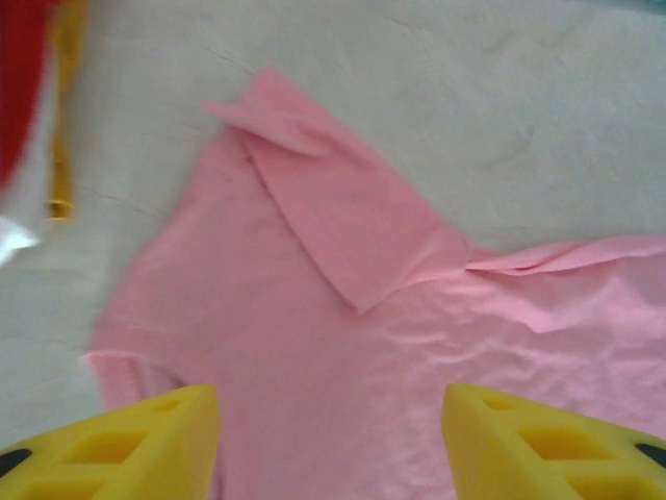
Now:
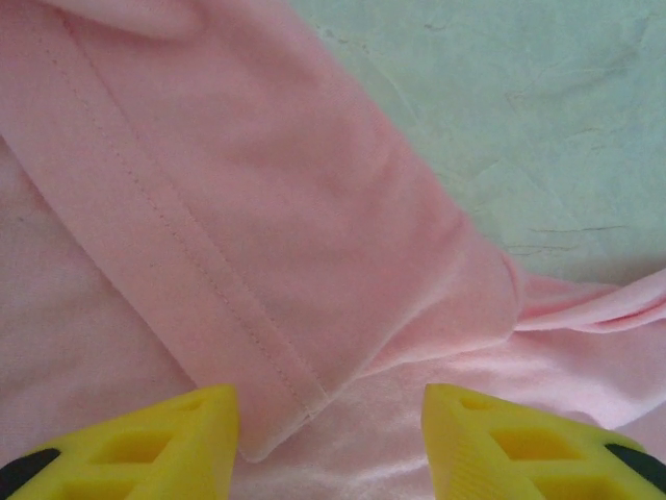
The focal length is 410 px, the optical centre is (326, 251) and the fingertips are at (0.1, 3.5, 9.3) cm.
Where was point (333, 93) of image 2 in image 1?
[382, 172]
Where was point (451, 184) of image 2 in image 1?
[438, 207]
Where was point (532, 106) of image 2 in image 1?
[476, 171]
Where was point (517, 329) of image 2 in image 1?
[468, 267]
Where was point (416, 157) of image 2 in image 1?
[420, 196]
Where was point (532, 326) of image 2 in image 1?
[476, 266]
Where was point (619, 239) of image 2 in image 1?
[534, 232]
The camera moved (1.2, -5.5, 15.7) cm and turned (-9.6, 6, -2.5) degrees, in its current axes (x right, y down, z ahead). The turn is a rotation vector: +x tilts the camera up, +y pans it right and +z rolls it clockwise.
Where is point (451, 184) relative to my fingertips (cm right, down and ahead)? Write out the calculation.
Same point in image 1: (438, 207)
Lens distortion: small
Corrected for the turn = (438, 207) rotated by (9.6, -6, 2.5) degrees = (399, 142)
Shift in x = 399 - 451 = -52 px
Pixels from centre = 399 - 326 = 73 px
Depth = (focal length × move right - pixels from centre × move ahead) / shift = (410 × 1.2 - 73 × 15.7) / (-52) = (492 - 1146.1) / (-52) = -654.1 / (-52) = 12.6 cm
Right of the camera = (x - centre x) × depth / focal length = (451 - 326) × 12.6 / 410 = 3.8 cm
Down from the camera = (y - centre y) × depth / focal length = (184 - 251) × 12.6 / 410 = -2.1 cm
Offset = (right, down, depth) - fingertips = (3.8, -2.1, 12.6) - (0.1, 3.5, 9.3) = (3.7, -5.6, 3.3) cm
Between the fingers? no
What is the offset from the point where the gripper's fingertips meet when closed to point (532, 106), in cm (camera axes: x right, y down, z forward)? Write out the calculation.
Same point in image 1: (476, 171)
Lens distortion: small
Corrected for the turn = (476, 171) rotated by (9.6, -6, 2.5) degrees = (439, 106)
Shift in x = 439 - 532 = -93 px
Pixels from centre = 439 - 326 = 113 px
Depth = (focal length × move right - pixels from centre × move ahead) / shift = (410 × 1.2 - 113 × 15.7) / (-93) = (492 - 1774.1) / (-93) = -1282.1 / (-93) = 13.8 cm
Right of the camera = (x - centre x) × depth / focal length = (532 - 326) × 13.8 / 410 = 6.9 cm
Down from the camera = (y - centre y) × depth / focal length = (106 - 251) × 13.8 / 410 = -4.9 cm
Offset = (right, down, depth) - fingertips = (6.9, -4.9, 13.8) - (0.1, 3.5, 9.3) = (6.8, -8.4, 4.5) cm
Between the fingers? no
